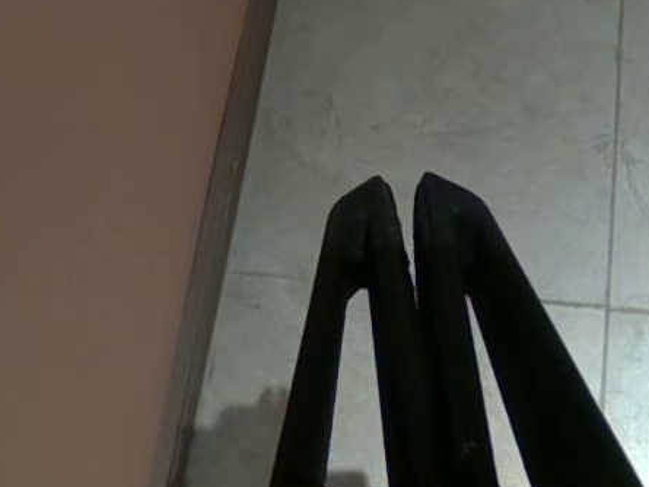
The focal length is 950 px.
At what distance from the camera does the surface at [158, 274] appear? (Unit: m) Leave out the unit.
0.657
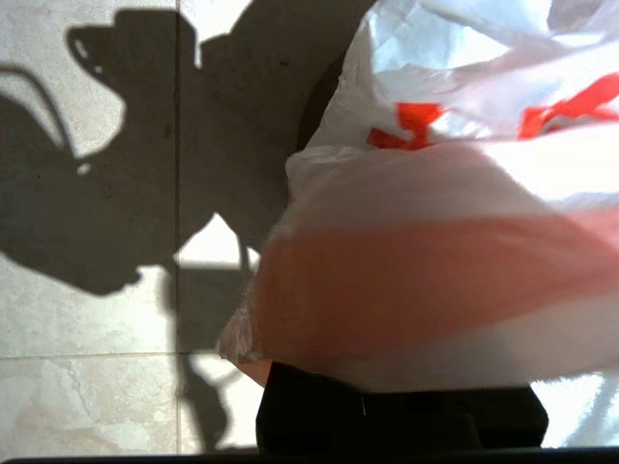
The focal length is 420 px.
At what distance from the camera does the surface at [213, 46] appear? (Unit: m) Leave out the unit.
0.319
